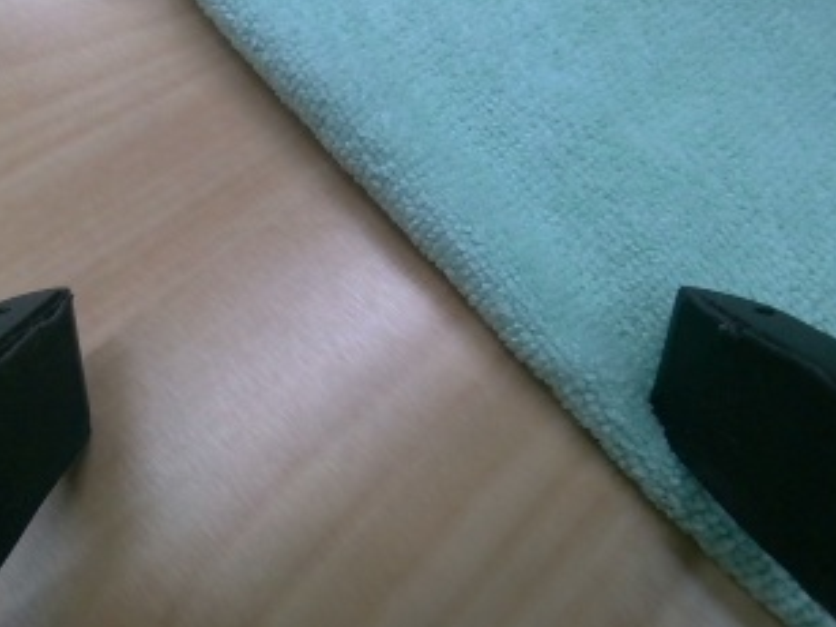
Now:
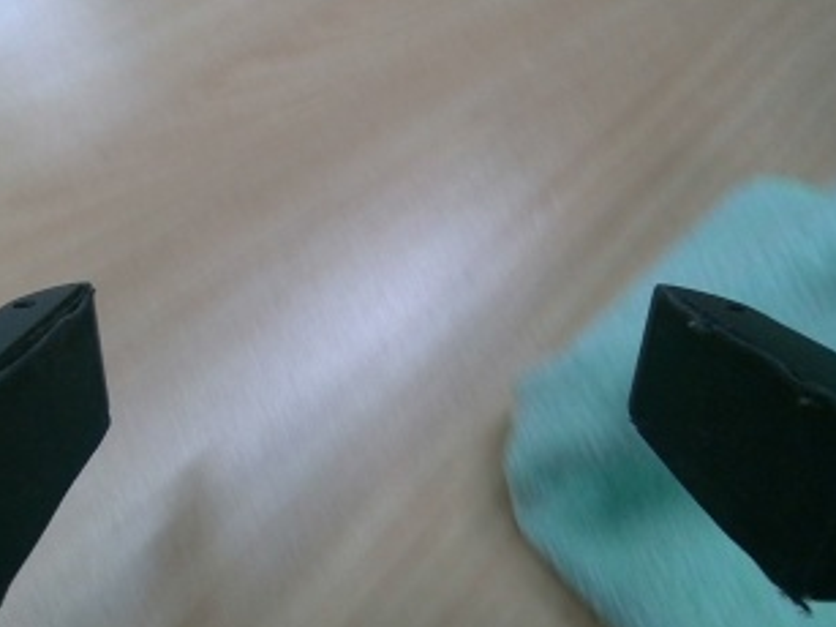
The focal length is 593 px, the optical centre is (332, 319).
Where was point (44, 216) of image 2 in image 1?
[32, 82]
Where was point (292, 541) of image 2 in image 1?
[380, 540]
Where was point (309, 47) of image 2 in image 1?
out of view
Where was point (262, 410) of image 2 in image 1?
[334, 350]
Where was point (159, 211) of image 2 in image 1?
[187, 77]
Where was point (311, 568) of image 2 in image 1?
[409, 581]
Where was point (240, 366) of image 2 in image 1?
[302, 288]
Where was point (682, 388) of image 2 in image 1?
on the gripper
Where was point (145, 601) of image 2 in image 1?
[168, 621]
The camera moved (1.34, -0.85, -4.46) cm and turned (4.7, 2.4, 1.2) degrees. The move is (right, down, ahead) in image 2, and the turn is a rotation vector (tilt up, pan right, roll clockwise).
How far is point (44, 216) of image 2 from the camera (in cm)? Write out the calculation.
In image 1: (32, 82)
Lens distortion: small
Corrected for the turn = (32, 82) rotated by (-4.7, -2.4, -1.2) degrees = (5, 139)
Shift in y = 139 − 216 = -77 px
Pixels from centre = 139 − 319 = -180 px
Depth = (focal length × move down − pixels from centre × move ahead) / shift = (593 × (-0.85) − (-180) × (-4.46)) / (-77) = (-504.05 − 802.8) / (-77) = -1306.85 / (-77) = 17.0 cm
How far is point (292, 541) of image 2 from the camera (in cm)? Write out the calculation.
In image 1: (380, 540)
Lens distortion: small
Corrected for the turn = (380, 540) rotated by (-4.7, -2.4, -1.2) degrees = (362, 596)
Shift in x = 362 − 292 = 70 px
Pixels from centre = 362 − 332 = 30 px
Depth = (focal length × move right − pixels from centre × move ahead) / shift = (593 × 1.34 − 30 × (-4.46)) / 70 = (794.62 − (-133.8)) / 70 = 928.42 / 70 = 13.3 cm
